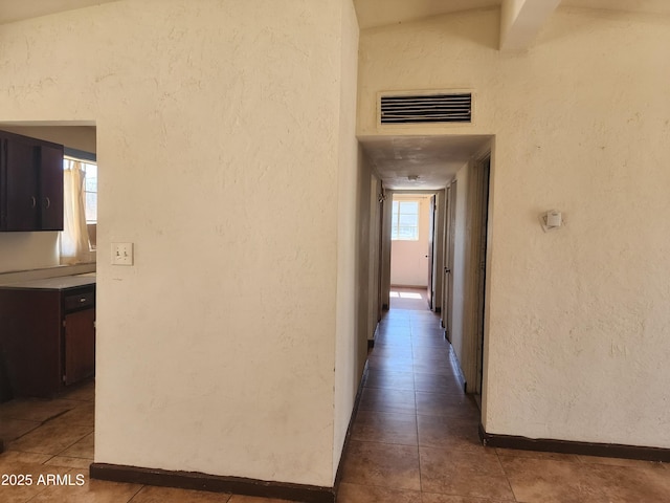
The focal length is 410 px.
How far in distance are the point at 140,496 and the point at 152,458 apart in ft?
0.58

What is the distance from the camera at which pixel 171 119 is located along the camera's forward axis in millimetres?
2117

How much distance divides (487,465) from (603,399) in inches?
32.7

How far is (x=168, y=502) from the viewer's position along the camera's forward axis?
206cm

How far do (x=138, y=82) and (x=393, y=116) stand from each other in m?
1.44

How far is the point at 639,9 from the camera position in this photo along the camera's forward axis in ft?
7.70

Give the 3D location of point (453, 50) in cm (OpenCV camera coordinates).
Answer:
(72, -122, 250)

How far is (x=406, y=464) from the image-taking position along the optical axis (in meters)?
2.43

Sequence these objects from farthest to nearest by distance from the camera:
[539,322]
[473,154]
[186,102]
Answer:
[473,154] → [539,322] → [186,102]

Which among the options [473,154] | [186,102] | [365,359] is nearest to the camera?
[186,102]

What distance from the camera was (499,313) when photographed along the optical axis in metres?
2.56

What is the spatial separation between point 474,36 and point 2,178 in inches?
133

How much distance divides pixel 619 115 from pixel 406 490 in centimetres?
244

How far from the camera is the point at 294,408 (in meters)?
2.07

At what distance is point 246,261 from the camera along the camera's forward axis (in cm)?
208

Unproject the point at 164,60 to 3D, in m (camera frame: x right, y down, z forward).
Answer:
(-0.87, -0.98, 2.11)

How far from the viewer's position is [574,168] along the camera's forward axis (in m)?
2.45

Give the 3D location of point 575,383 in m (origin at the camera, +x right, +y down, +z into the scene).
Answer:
(1.47, 0.81, 2.53)

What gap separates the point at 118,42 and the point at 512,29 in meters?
2.08

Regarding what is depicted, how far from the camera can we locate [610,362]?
250 cm

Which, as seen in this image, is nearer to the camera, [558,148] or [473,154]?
[558,148]

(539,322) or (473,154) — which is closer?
(539,322)

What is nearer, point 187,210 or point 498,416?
point 187,210
